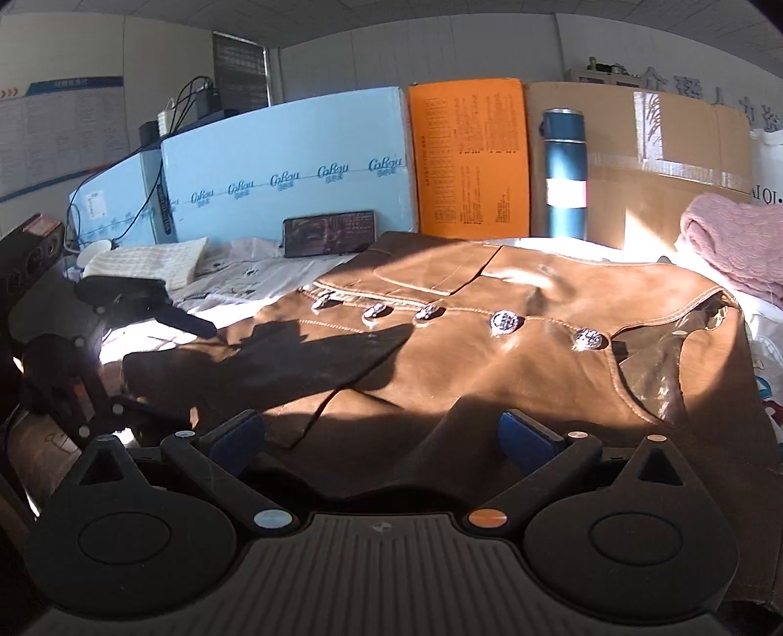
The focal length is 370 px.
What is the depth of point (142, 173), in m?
0.577
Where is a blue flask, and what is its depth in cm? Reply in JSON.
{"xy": [565, 174], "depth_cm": 42.4}
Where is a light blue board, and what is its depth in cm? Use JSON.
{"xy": [289, 171], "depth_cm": 55.5}
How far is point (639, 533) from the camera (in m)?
0.043
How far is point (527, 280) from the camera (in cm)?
35.4
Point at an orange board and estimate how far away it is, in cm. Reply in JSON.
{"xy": [470, 157], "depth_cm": 53.8}
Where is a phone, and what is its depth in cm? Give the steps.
Location: (329, 234)
Endpoints: (282, 238), (376, 231)
Size in the image = sqrt((376 - 282)^2 + (238 - 231)^2) = 94 px
Actual size: about 15.6 cm
Distance from the camera = focal length * actual size / size in the image = 370 * 15.6 / 94 = 61.4 cm
